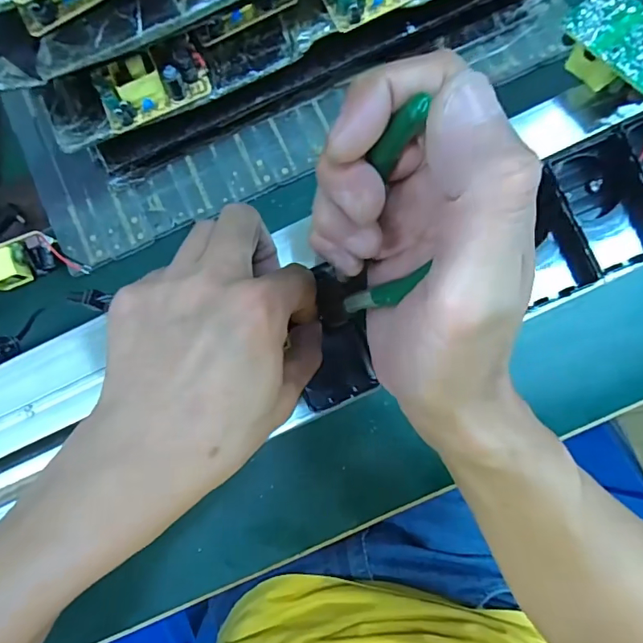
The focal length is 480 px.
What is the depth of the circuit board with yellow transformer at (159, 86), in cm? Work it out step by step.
Edge pixels: (101, 104), (206, 62)
Actual size ≈ 6.6 cm
Size in pixels = √((206 − 101)² + (104 − 62)²) = 113 px
Distance from the camera = focal length × actual size / size in pixels = 480 × 6.6 / 113 = 28.0 cm
